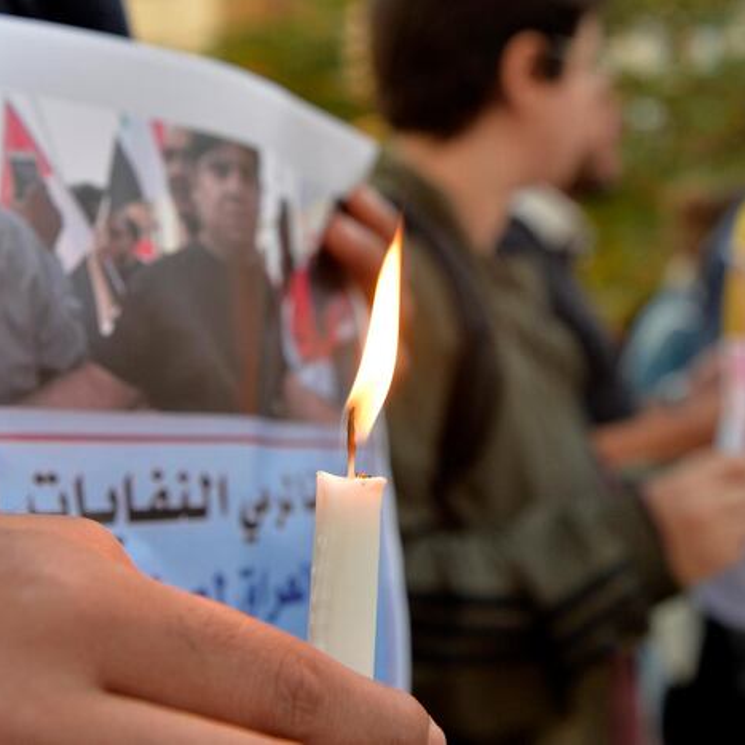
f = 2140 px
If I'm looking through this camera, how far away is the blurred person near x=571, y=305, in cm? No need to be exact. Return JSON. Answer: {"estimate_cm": 244}
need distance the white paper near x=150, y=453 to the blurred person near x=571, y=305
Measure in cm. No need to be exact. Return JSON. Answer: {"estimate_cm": 158}
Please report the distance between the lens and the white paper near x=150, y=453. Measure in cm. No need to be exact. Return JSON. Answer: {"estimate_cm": 88}
